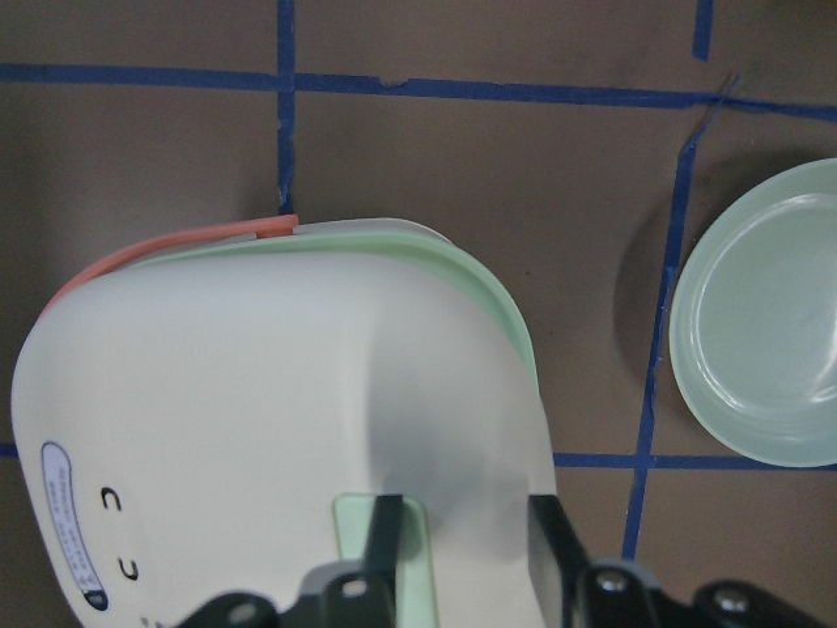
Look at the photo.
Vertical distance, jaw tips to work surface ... 23.5 cm
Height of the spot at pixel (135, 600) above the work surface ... 18.1 cm
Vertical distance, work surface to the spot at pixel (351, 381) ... 20.5 cm
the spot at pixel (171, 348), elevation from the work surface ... 18.5 cm
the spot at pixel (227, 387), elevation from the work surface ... 19.2 cm
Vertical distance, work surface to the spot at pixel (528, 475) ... 21.2 cm
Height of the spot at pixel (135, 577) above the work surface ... 18.2 cm
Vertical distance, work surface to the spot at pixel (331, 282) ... 19.2 cm
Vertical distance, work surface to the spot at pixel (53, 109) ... 0.0 cm
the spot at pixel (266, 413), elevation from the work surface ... 19.6 cm
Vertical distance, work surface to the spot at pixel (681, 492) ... 0.0 cm
